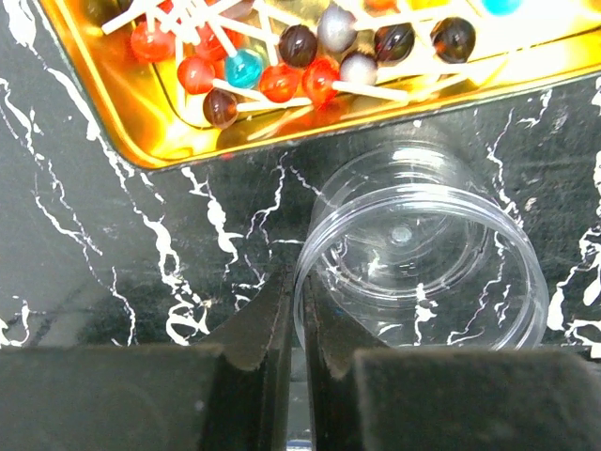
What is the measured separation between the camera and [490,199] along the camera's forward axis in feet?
0.54

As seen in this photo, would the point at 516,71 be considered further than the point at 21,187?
No

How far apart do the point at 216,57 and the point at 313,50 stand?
0.04 metres

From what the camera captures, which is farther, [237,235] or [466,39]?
[237,235]

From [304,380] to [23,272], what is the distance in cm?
17.7

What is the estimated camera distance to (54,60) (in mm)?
168

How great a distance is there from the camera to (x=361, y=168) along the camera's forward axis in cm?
17.0

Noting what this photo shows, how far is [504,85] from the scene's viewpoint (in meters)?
0.14

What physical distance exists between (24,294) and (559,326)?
29.9 centimetres

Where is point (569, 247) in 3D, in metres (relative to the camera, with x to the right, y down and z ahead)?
(0.122, 0.010, 0.181)

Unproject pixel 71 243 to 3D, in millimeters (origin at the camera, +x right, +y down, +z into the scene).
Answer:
(-122, 10, 216)

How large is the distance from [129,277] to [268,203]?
0.311 feet

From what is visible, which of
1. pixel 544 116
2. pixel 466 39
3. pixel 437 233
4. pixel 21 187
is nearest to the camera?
pixel 466 39

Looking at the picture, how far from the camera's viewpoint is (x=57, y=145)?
0.617ft

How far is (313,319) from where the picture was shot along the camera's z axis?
10.0 centimetres

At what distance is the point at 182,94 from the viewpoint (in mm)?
160

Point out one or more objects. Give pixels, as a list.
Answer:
- clear empty jar (420, 254)

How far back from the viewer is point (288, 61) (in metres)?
0.14
